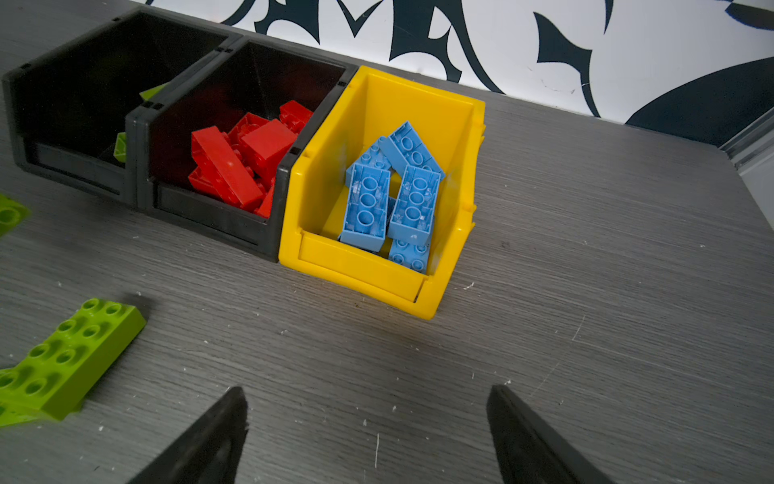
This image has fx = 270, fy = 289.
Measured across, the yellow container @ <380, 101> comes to 12 centimetres.
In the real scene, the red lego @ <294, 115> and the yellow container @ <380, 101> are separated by 9 centimetres, point to point.
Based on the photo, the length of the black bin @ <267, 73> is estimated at 19 centimetres.
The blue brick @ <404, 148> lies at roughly 25 centimetres from the camera.
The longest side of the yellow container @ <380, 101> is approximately 18 centimetres.
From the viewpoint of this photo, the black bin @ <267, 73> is 28 centimetres away.
